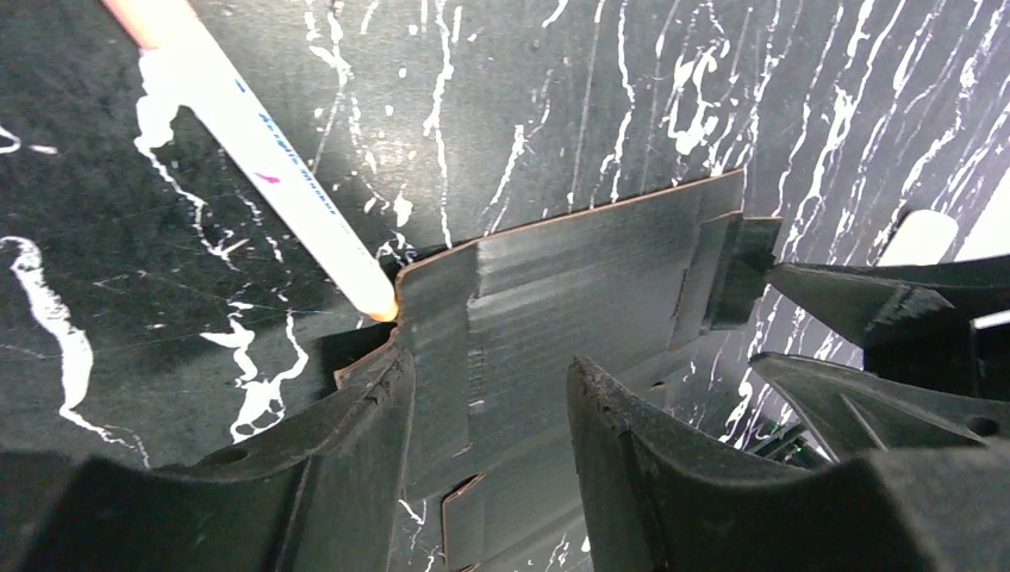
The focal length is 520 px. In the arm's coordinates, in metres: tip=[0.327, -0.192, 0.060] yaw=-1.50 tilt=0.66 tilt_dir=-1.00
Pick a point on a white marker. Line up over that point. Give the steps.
White marker: pixel (180, 48)
Where the gripper would land: (421, 287)
Error right in the picture ≈ -0.052 m
Error up in the picture ≈ 0.081 m
Picture right, in the arm's axes = (cos(yaw), sin(yaw)) = (cos(-1.50), sin(-1.50)) = (0.071, -0.997)
Picture up, in the arm's axes = (-sin(yaw), cos(yaw)) = (0.997, 0.071)
Move = error right × picture right + error up × picture up = -0.052 × (0.071, -0.997) + 0.081 × (0.997, 0.071) = (0.077, 0.058) m
Target = tip + move = (0.327, -0.192) + (0.077, 0.058) = (0.404, -0.134) m
Distance to move = √(0.077² + 0.058²) = 0.096 m
Lined up before moving (within 0.02 m)? 0.096 ≥ 0.02, so no
